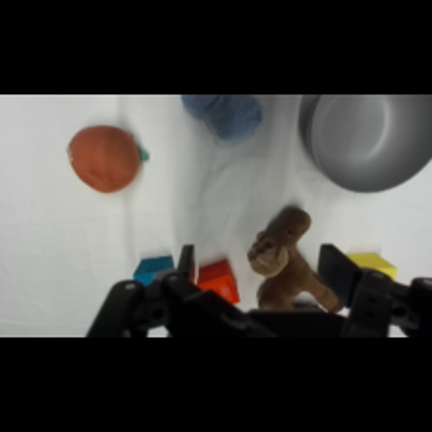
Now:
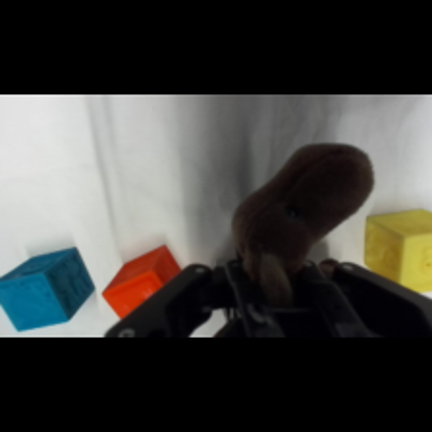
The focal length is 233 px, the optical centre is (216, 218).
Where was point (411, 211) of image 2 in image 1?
[368, 253]
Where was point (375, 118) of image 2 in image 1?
[353, 203]
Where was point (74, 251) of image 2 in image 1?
[171, 257]
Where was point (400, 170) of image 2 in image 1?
[364, 231]
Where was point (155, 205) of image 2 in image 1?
[225, 236]
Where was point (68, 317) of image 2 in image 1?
hidden
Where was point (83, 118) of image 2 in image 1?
[196, 185]
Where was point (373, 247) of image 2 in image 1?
hidden
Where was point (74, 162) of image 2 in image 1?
[183, 208]
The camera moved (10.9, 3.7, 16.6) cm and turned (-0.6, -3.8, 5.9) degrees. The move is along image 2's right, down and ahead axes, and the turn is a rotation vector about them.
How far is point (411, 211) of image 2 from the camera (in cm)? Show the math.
In image 1: (368, 253)
Lens distortion: small
Corrected for the turn = (368, 253) rotated by (0.6, 3.8, -5.9) degrees = (394, 235)
Disparity in y = 235 − 211 = 24 px
Pixels from centre = 235 − 218 = 17 px
Depth = (focal length × move down − pixels from centre × move ahead) / disparity = (233 × 3.7 − 17 × 16.6) / 24 = (862.1 − 282.2) / 24 = 579.9 / 24 = 24.2 cm
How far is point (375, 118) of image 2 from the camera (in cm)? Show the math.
In image 1: (353, 203)
Lens distortion: small
Corrected for the turn = (353, 203) rotated by (0.6, 3.8, -5.9) degrees = (372, 184)
Disparity in y = 184 − 118 = 66 px
Pixels from centre = 184 − 218 = -34 px
Depth = (focal length × move down − pixels from centre × move ahead) / disparity = (233 × 3.7 − (-34) × 16.6) / 66 = (862.1 − (-564.4)) / 66 = 1426.5 / 66 = 21.6 cm
